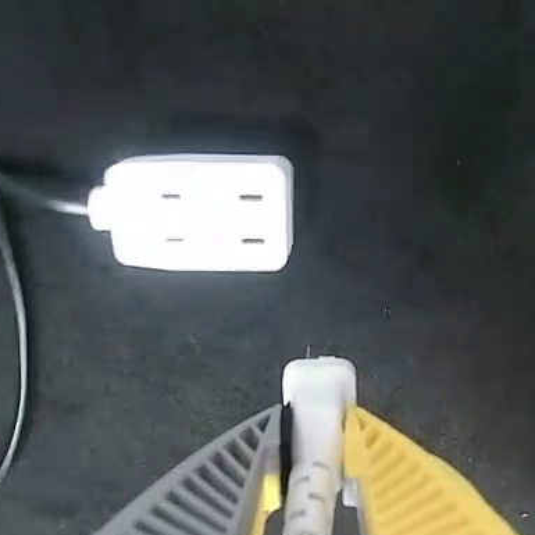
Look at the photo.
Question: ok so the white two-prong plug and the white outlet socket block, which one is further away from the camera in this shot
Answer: white outlet socket block

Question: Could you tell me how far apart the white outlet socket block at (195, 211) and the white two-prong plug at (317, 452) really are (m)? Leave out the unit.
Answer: 0.081

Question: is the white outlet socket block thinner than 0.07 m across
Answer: Yep.

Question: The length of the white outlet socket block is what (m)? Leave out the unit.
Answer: 0.059

